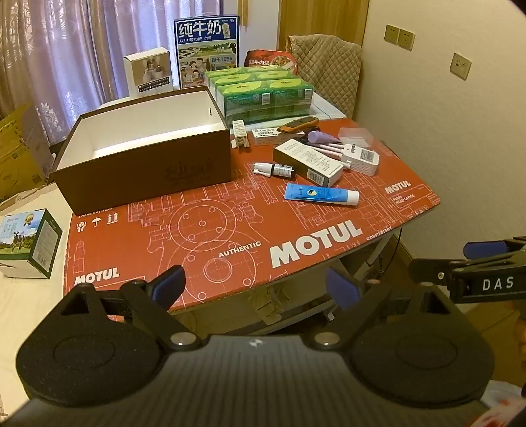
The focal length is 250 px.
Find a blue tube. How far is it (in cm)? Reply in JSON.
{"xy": [320, 193], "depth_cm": 45.6}
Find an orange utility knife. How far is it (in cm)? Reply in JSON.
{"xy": [297, 124], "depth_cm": 57.5}
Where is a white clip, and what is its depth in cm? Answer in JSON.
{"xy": [239, 134], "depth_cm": 53.4}
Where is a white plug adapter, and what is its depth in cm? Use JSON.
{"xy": [360, 159], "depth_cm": 50.4}
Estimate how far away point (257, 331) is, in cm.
71.9
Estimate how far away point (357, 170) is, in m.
0.523
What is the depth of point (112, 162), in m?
0.362
